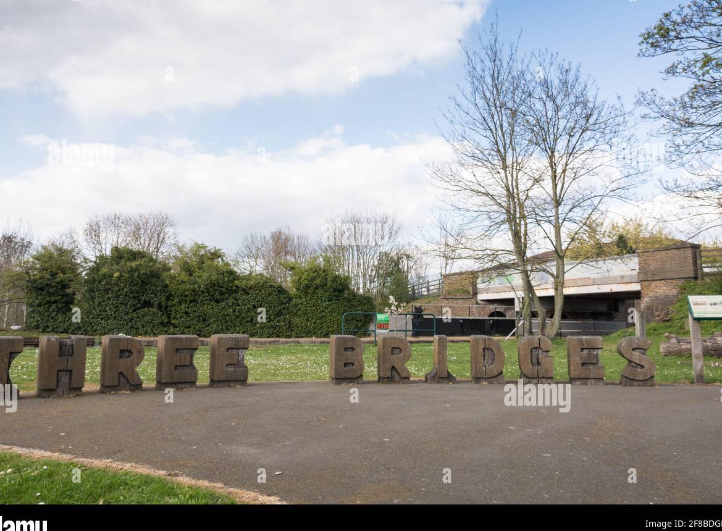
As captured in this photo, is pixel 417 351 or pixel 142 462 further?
pixel 417 351

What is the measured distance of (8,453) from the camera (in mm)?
4687

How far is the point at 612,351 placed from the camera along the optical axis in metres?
18.6

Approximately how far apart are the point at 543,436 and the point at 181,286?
824 inches

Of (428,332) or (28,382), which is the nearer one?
(28,382)

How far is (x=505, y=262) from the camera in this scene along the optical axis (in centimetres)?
2104

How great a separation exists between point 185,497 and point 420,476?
1.87 meters

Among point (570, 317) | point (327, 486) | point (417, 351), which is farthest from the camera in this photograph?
point (570, 317)

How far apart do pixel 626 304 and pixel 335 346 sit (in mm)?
36087

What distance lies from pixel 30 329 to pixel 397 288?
2339 cm

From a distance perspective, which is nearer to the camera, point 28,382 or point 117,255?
point 28,382

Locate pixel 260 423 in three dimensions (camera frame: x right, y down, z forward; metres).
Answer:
(-1.21, 1.92, 6.33)

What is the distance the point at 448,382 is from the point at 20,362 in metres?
11.5

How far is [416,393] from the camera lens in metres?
9.01

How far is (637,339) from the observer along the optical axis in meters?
10.6

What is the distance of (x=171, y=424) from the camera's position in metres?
6.18

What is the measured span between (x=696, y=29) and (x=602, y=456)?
10.7 meters

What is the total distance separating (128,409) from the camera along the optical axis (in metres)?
7.00

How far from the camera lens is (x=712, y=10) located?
11.2 metres

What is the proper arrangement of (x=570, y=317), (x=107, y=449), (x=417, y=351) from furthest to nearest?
(x=570, y=317), (x=417, y=351), (x=107, y=449)

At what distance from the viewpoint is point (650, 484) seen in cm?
427

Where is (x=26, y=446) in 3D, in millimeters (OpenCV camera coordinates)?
(-3264, 1770, 5069)

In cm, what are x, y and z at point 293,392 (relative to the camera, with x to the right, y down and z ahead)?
(-113, 214, 878)
